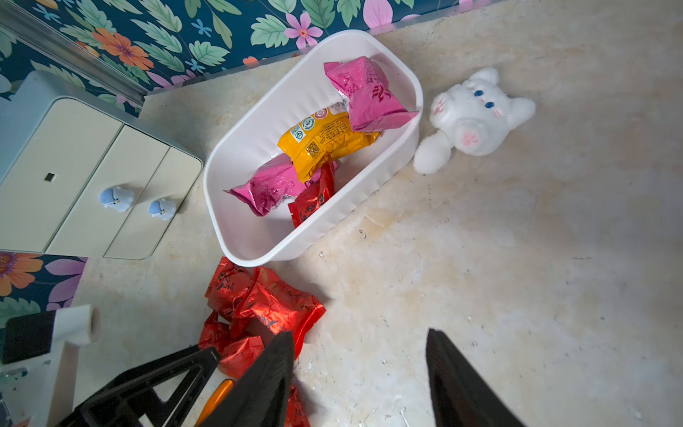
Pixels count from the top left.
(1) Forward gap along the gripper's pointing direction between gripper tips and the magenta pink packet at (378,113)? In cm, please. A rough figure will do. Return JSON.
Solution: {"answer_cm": 14}
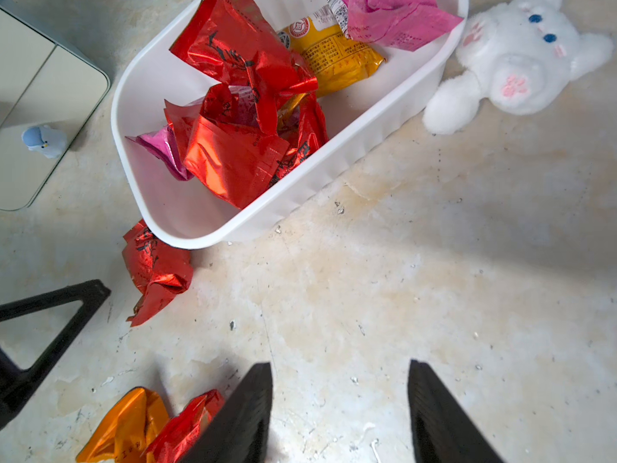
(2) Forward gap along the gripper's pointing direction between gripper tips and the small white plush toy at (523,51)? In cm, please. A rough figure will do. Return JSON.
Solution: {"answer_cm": 14}
